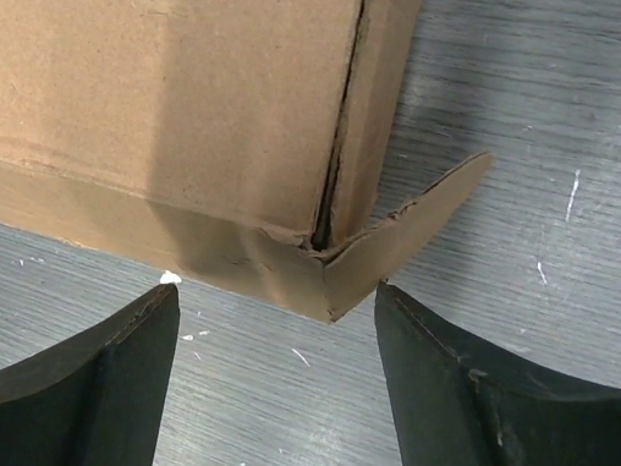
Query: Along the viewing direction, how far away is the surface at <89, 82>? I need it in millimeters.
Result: 115 millimeters.
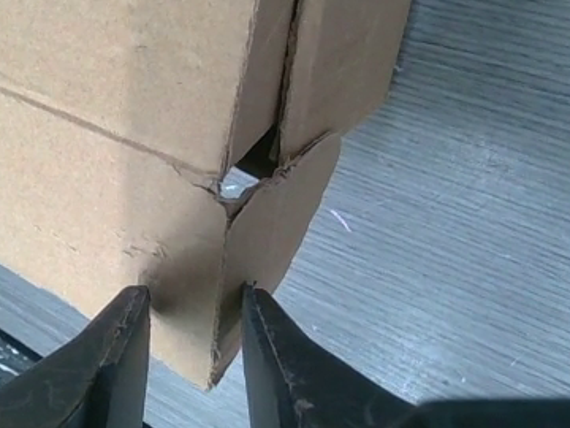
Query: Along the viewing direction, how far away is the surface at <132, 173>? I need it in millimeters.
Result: 130 millimeters.
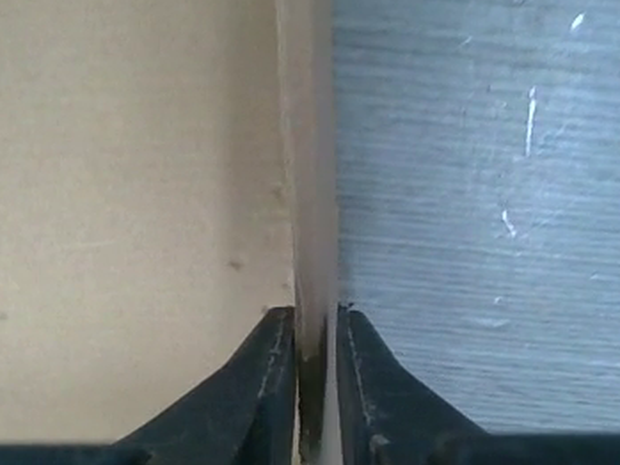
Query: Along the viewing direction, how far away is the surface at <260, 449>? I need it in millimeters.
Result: 78 millimeters.
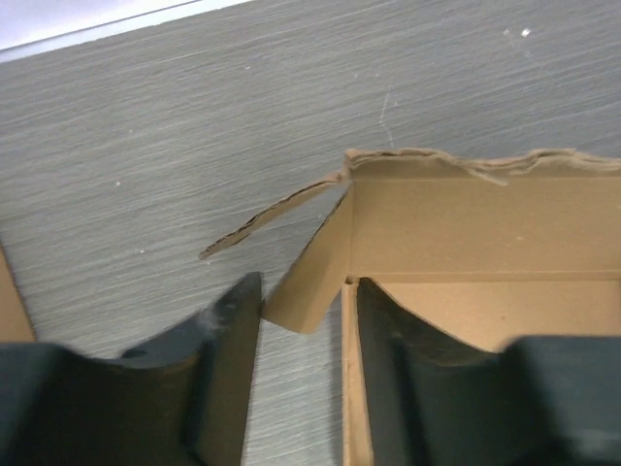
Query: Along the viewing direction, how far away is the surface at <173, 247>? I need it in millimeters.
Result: 366 millimeters.
